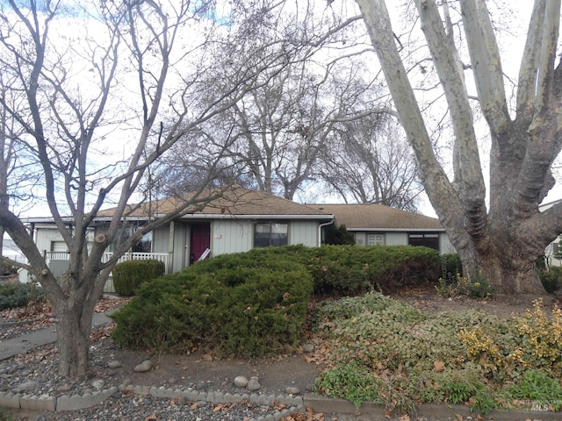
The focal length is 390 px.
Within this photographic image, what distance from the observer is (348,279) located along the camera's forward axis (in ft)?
24.0

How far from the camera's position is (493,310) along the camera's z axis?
6129mm

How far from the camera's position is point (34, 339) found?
647 centimetres

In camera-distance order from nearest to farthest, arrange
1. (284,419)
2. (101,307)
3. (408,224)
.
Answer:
(284,419) < (101,307) < (408,224)

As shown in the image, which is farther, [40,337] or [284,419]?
[40,337]

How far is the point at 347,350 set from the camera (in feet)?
16.1

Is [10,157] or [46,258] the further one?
[46,258]

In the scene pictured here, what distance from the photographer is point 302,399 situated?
160 inches

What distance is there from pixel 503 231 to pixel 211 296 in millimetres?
5713

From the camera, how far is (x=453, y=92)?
769cm

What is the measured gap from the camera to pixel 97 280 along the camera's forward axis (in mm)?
4949

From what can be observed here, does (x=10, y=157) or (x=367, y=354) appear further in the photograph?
(x=10, y=157)

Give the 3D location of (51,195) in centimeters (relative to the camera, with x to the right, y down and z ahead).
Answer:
(-271, -18, 461)

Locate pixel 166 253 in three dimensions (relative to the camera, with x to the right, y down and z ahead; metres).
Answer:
(-4.18, 1.55, 14.26)

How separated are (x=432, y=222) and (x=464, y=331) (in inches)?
549

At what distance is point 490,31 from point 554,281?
231 inches

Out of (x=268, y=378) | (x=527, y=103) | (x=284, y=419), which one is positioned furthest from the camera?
(x=527, y=103)

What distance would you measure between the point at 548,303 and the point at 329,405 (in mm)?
4910

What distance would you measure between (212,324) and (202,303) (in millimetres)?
332

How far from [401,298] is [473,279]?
1413 millimetres

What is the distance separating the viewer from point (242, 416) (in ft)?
12.7

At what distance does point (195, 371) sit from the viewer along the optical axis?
4.75 meters

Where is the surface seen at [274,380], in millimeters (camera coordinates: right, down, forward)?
(-76, 1967, 4523)
